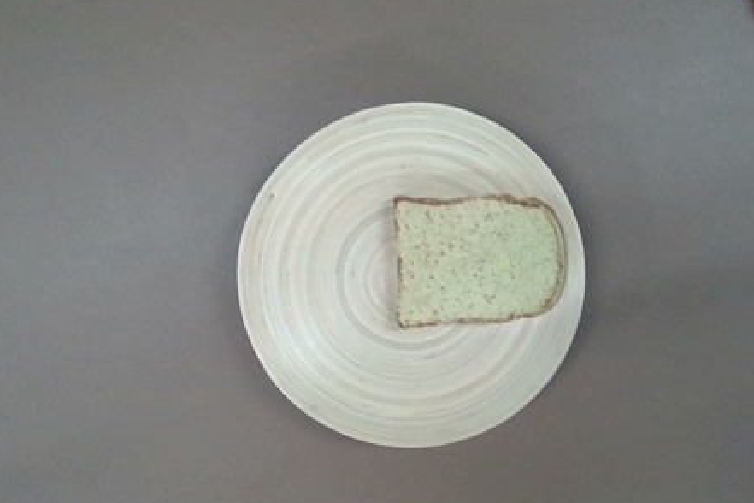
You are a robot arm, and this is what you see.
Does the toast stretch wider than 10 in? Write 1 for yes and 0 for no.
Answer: 0
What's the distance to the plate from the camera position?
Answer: roughly 23.6 in
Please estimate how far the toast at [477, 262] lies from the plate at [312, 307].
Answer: roughly 6.0 in
